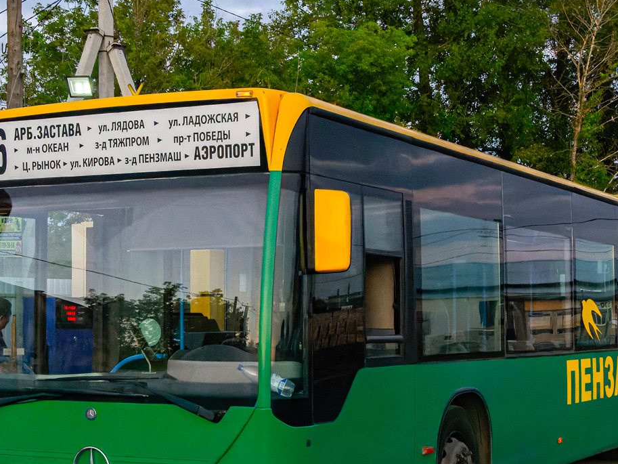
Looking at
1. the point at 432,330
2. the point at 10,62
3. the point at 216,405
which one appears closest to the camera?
the point at 216,405

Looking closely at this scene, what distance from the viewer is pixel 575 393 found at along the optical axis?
980 cm

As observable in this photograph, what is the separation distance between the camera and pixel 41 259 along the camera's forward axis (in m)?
6.15

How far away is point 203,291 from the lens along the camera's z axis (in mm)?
5739

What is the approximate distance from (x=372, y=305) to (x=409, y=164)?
3.87ft

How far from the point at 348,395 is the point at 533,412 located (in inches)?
132

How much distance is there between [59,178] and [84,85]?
663cm

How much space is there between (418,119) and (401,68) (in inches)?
268

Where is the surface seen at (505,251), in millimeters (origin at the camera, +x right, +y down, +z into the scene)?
(1685, 168, 8579)

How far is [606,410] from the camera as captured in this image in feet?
34.9

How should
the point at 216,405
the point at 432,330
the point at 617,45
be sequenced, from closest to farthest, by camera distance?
the point at 216,405 < the point at 432,330 < the point at 617,45

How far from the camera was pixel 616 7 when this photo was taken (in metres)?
30.3

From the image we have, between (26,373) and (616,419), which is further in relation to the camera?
(616,419)

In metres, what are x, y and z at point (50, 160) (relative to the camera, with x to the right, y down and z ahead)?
(-1.61, -0.44, 6.28)

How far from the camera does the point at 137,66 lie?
24260 millimetres

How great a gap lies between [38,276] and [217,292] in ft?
4.00

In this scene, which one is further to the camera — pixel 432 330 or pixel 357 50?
pixel 357 50

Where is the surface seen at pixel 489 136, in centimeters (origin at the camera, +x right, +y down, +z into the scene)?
(579, -306, 3238)

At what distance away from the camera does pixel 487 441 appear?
796 cm

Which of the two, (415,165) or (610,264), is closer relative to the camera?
(415,165)

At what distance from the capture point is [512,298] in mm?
8617

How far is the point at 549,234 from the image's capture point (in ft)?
31.3

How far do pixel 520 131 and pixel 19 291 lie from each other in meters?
27.2
